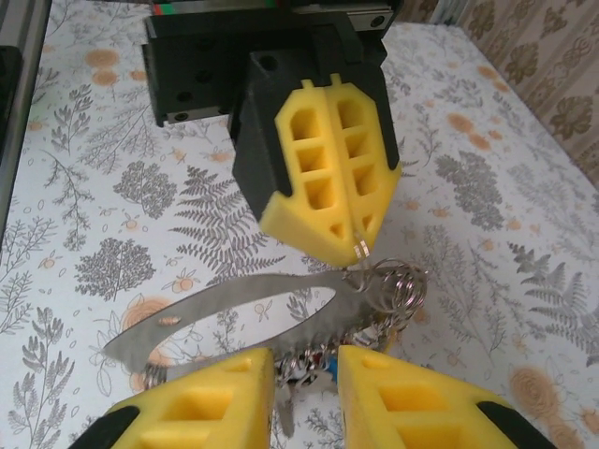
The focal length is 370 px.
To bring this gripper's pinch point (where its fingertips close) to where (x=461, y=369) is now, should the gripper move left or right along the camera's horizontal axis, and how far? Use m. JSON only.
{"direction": "right", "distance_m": 0.141}

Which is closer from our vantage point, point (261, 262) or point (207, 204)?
point (261, 262)

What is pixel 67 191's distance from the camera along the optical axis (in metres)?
0.346

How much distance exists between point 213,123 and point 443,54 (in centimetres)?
45.0

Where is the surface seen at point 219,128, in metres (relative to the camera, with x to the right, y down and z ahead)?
(-0.098, -0.113, 0.432)

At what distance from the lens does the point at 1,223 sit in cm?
31.7

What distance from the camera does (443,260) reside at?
0.387 m

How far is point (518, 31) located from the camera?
64.2cm

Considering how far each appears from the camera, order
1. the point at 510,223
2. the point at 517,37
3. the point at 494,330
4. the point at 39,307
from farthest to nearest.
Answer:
1. the point at 517,37
2. the point at 510,223
3. the point at 494,330
4. the point at 39,307

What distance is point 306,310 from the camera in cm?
32.6

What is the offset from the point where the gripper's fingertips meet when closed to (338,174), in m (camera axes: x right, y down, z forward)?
(0.011, -0.053, 0.033)

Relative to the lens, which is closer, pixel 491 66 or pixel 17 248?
pixel 17 248

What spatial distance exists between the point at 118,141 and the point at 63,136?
2.16 inches

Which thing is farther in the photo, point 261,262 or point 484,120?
point 484,120

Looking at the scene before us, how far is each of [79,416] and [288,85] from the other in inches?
10.51

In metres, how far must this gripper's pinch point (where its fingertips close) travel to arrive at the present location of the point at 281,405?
0.213

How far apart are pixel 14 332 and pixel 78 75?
315 mm

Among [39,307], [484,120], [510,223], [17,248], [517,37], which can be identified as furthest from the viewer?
[517,37]

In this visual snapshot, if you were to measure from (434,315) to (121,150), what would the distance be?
14.25 inches

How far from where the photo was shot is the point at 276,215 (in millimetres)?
127

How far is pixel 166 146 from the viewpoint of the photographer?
0.401 m

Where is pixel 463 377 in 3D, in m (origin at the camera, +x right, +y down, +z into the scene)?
(0.142, 0.135, 0.319)

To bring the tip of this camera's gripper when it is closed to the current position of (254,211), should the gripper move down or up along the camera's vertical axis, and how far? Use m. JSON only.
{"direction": "up", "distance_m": 0.041}

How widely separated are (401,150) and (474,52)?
1.158 ft

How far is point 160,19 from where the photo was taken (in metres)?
0.110

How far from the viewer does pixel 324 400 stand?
28.7 cm

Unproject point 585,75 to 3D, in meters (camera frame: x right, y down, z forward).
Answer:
(0.426, -0.224, 0.544)
